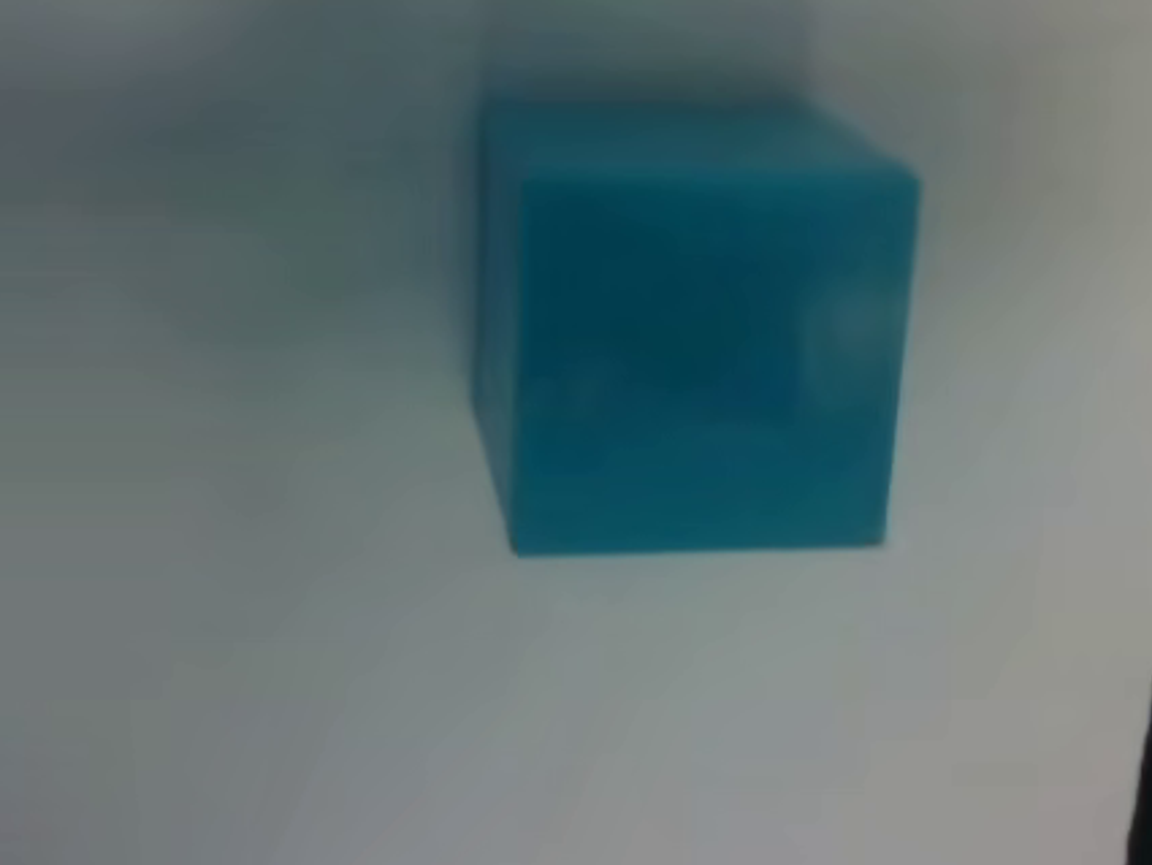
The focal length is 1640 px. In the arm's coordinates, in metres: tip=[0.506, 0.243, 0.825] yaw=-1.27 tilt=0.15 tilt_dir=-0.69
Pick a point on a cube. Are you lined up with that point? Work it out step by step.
Cube: pixel (697, 324)
Where the gripper would land: (512, 489)
Error right in the picture ≈ 0.019 m
Error up in the picture ≈ 0.016 m
Picture right, in the arm's axes = (cos(yaw), sin(yaw)) = (cos(-1.27), sin(-1.27)) = (0.296, -0.955)
Picture up, in the arm's axes = (-sin(yaw), cos(yaw)) = (0.955, 0.296)
Move = error right * picture right + error up * picture up = 0.019 * (0.296, -0.955) + 0.016 * (0.955, 0.296) = (0.021, -0.013) m
Goal = tip + move = (0.506, 0.243) + (0.021, -0.013) = (0.527, 0.230) m
Length of the move = sqrt(0.021^2 + (-0.013)^2) = 0.025 m
Lined up (within 0.02 m)? 0.025 >= 0.02, so no
